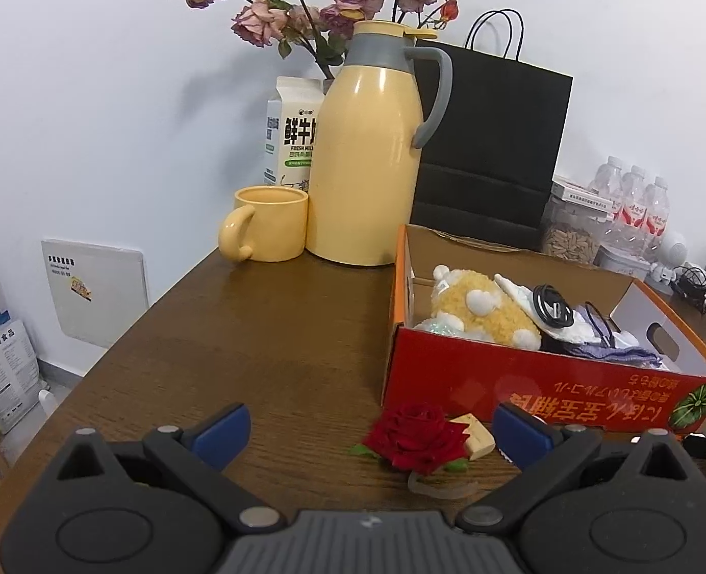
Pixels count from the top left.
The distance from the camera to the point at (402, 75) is 40.3 centimetres.
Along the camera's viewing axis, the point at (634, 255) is 56.9 centimetres out.
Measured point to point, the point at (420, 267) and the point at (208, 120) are 53.8 centimetres apart.
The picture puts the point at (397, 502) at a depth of 19.3 centimetres.
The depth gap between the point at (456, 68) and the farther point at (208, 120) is 17.6 centimetres.
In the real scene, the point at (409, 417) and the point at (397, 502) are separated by 5.2 centimetres, point to point.
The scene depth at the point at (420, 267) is 44.8 centimetres.
